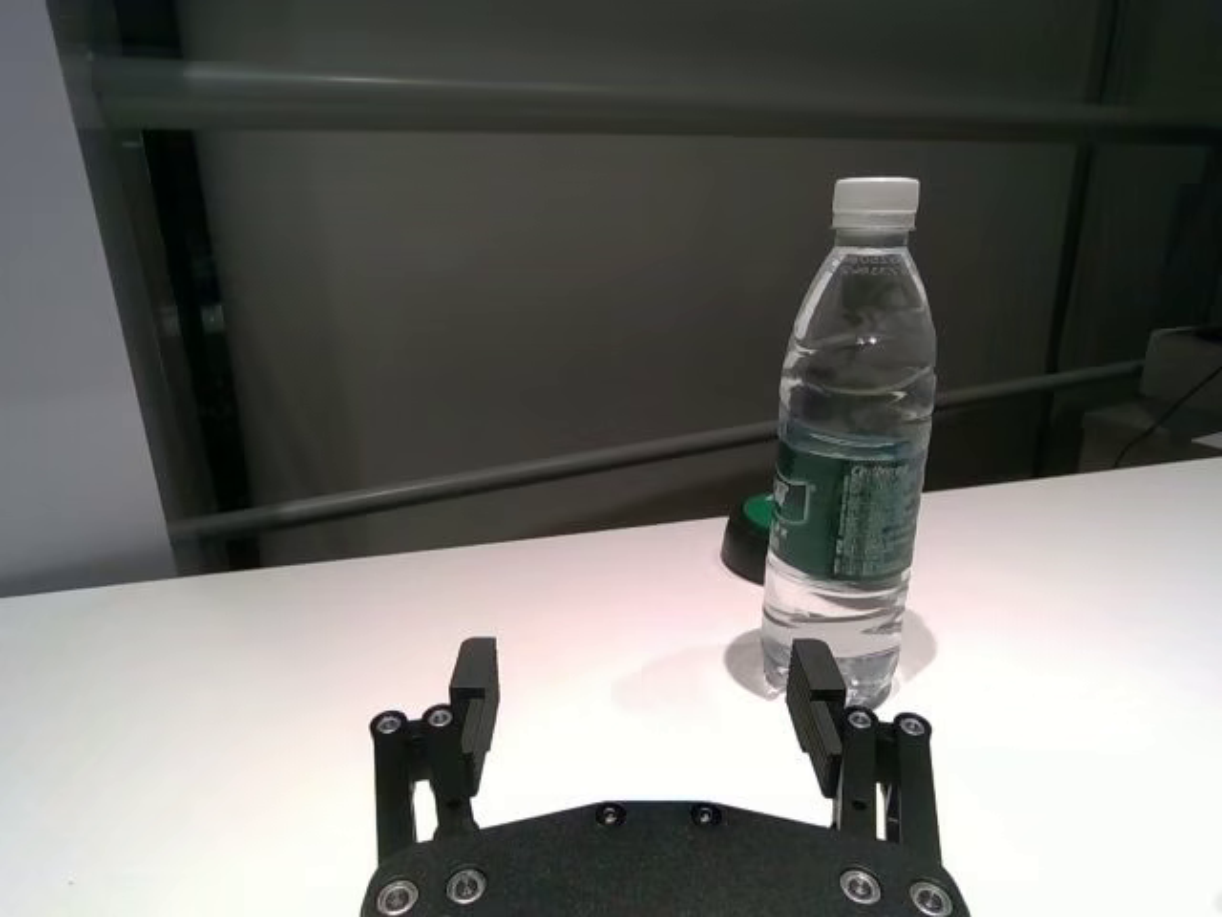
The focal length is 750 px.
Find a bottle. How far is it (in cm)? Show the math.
Pixel: (860, 381)
Edges: (779, 427), (926, 447)
Span in the image = √((926 - 779)² + (447 - 427)²) = 148 px
True span ≈ 5.6 cm
Depth = focal length · true span / span in the image = 750 · 5.6 / 148 = 28.4 cm
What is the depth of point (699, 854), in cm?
10.0
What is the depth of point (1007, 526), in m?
0.51
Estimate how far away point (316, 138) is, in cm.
75.1
